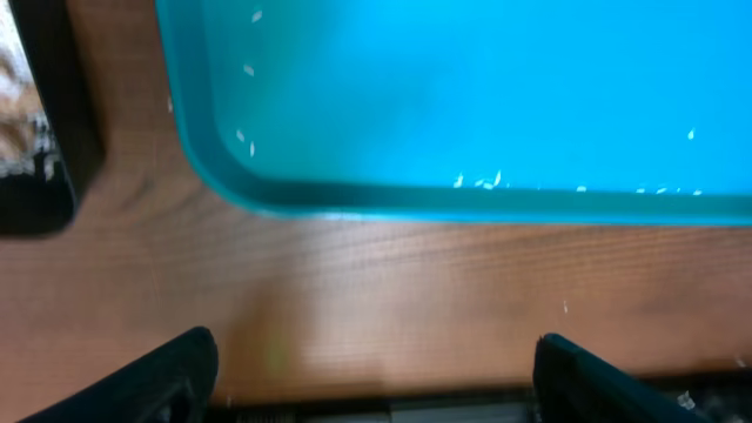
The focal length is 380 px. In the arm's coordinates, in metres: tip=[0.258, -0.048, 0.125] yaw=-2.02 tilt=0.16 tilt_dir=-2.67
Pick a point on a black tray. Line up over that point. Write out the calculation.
Black tray: at (40, 201)
Where the gripper would land: (346, 148)
Offset right in the picture ≈ -0.158 m
Offset up in the picture ≈ -0.020 m
Picture right, in the arm's axes = (cos(yaw), sin(yaw)) = (cos(-2.02), sin(-2.02)) = (-0.434, -0.901)
Picture up, in the arm's axes = (-sin(yaw), cos(yaw)) = (0.901, -0.434)
Move = offset right × picture right + offset up × picture up = -0.158 × (-0.434, -0.901) + (-0.020) × (0.901, -0.434) = (0.051, 0.151) m
Target = tip + move = (0.258, -0.048) + (0.051, 0.151) = (0.309, 0.103) m
Length of the move = √(0.051² + 0.151²) = 0.159 m
Lined up before the move (within 0.02 m)? 0.159 ≥ 0.02, so no
